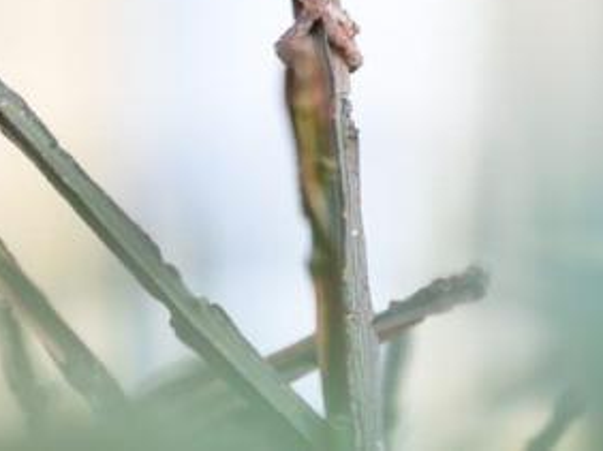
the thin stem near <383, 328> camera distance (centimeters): 55.7
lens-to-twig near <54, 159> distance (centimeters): 54.1
